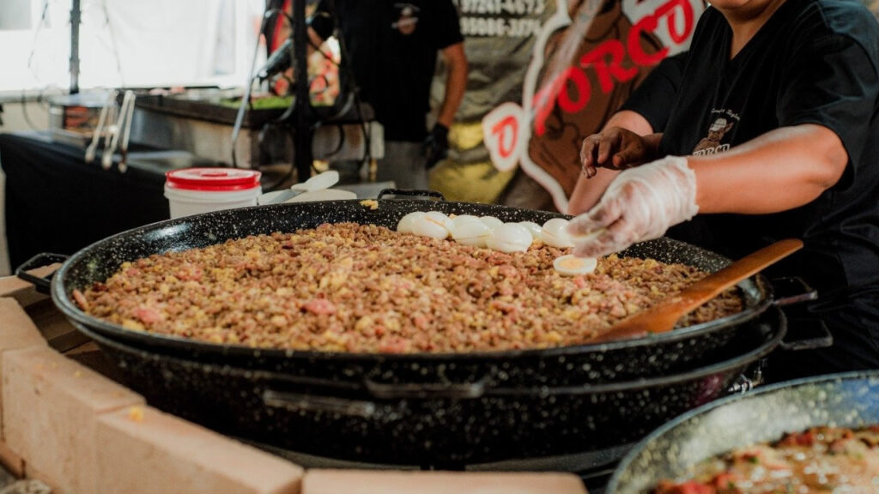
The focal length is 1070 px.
**Question:** Is the distance from the camera to the white latex glove greater than the distance to the white bucket?
[A] Yes
[B] No
**Answer:** B

**Question:** Which one's nearer, the wooden spatula or the red bucket lid?
[A] the wooden spatula
[B] the red bucket lid
**Answer:** A

**Question:** How long would a straight line from the white bucket @ 210,189 to the white latex glove @ 636,207 be?
[A] 1.25 m
[B] 2.51 m
[C] 1.77 m
[D] 0.89 m
**Answer:** D

**Question:** Depth order question: does the point at 205,358 come after the point at 839,321 going away from the camera?
[A] Yes
[B] No
**Answer:** B

**Question:** How far is the red bucket lid @ 213,178 away from the wooden spatula @ 697,294?
[A] 0.67 m
[B] 0.47 m
[C] 0.94 m
**Answer:** C

**Question:** Check which of the point at 507,380 and the point at 184,204 is farther from the camera.
[A] the point at 507,380
[B] the point at 184,204
**Answer:** B

